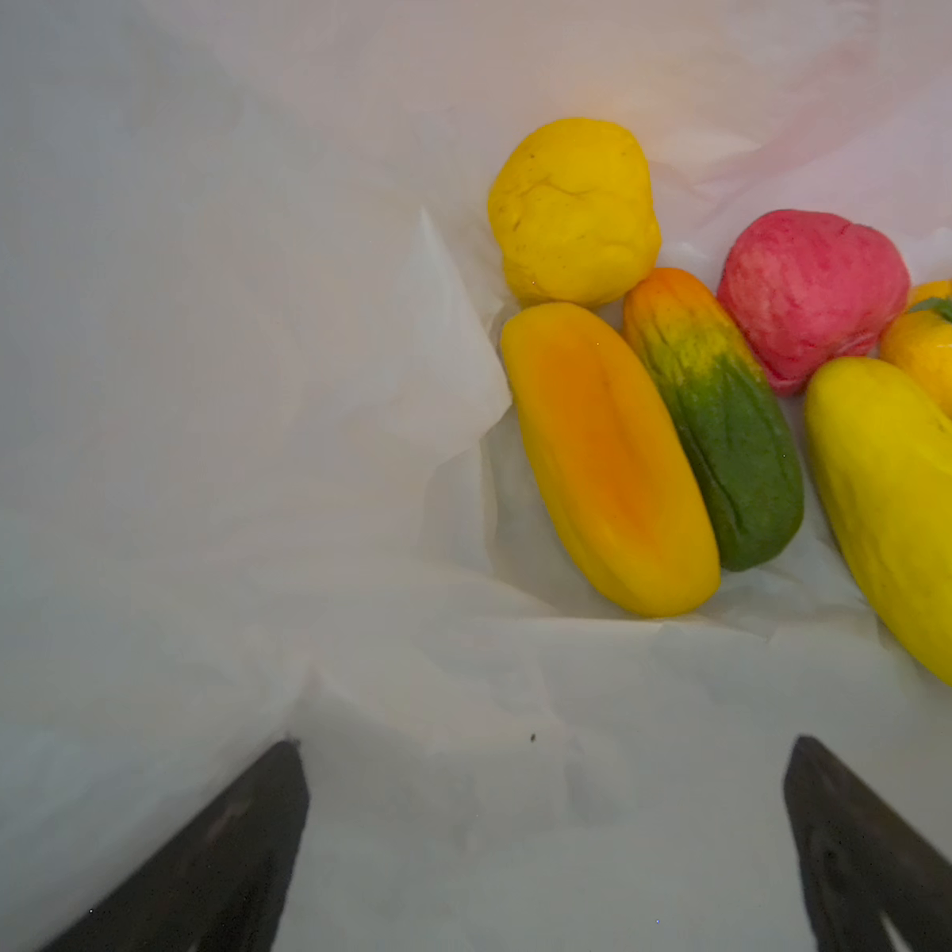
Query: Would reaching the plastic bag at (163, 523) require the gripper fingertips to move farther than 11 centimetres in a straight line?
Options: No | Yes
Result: Yes
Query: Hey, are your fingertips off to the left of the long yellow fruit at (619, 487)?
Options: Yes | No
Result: Yes
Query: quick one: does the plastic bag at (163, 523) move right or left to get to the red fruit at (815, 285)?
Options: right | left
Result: right
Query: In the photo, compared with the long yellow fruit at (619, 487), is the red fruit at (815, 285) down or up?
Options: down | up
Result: up
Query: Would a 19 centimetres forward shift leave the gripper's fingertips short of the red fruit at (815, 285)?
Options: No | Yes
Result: No
